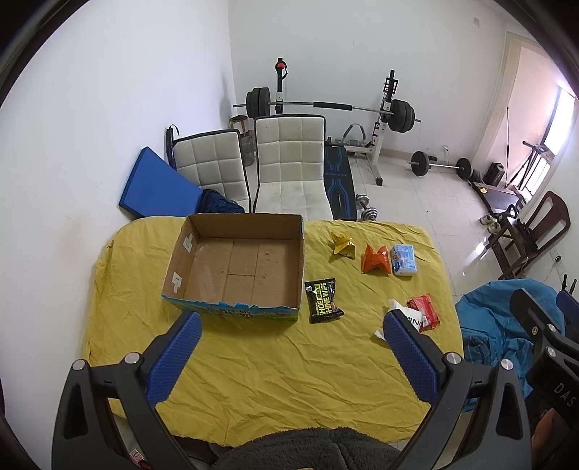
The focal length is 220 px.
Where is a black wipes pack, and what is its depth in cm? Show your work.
Position in the image: (323, 300)
Edge pixels: (320, 279), (327, 322)
Apparent size = √((327 - 320)² + (322 - 279)²) = 44 px
Physical size ≈ 11.6 cm
Distance from the camera = focal length × physical size / apparent size = 220 × 11.6 / 44 = 58.0 cm
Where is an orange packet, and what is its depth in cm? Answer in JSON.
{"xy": [376, 259], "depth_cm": 60.3}
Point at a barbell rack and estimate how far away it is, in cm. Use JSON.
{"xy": [326, 105], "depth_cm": 162.2}
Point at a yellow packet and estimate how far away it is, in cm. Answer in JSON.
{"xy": [343, 244], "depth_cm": 64.3}
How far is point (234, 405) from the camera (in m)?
0.40
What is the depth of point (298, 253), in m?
0.63
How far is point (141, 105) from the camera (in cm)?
66.5
